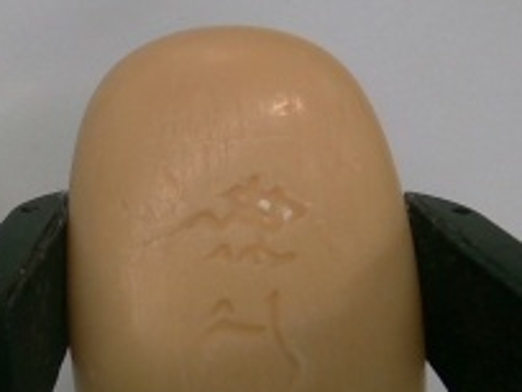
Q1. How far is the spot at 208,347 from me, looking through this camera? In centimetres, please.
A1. 7 centimetres

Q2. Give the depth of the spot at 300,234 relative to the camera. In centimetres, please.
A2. 8 centimetres

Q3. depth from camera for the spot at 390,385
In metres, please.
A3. 0.08 metres

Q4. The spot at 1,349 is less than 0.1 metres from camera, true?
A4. yes

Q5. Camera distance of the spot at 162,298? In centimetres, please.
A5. 8 centimetres

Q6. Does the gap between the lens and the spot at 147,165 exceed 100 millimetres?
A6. no

